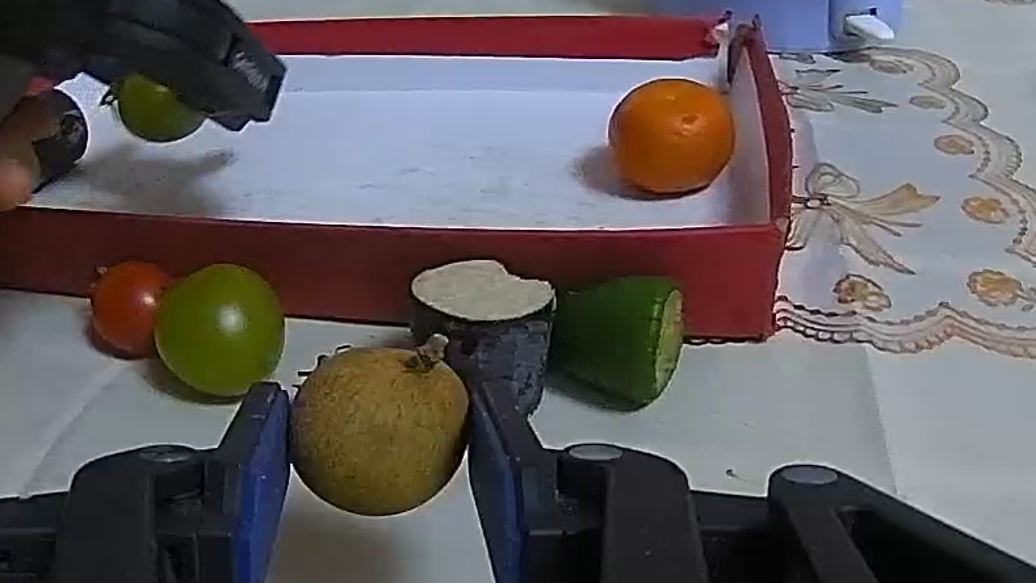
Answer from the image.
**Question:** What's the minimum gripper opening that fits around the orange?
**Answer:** Probably around 0.045m.

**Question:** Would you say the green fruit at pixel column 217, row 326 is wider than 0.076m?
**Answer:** no

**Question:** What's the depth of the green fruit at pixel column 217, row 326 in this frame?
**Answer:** 0.249m.

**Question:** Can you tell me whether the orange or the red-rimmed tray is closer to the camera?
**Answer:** the orange

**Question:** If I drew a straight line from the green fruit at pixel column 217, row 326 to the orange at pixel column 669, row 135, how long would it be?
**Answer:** Straight line: 0.167m.

